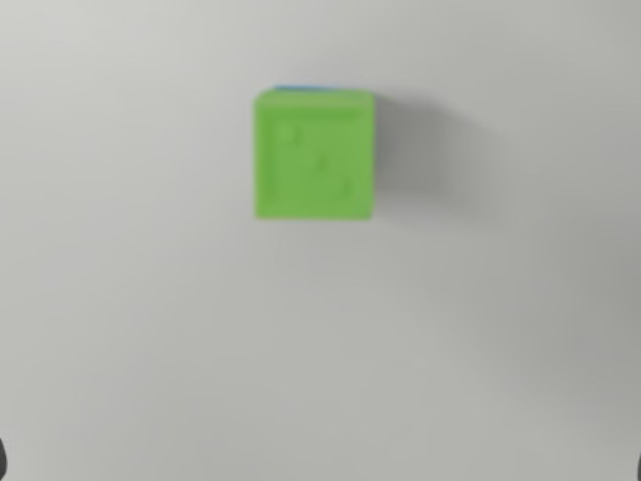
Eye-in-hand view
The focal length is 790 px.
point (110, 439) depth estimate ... 51 cm
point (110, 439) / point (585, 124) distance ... 35 cm
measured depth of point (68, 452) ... 51 cm
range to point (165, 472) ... 51 cm
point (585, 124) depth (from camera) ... 45 cm
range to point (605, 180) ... 46 cm
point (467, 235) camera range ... 47 cm
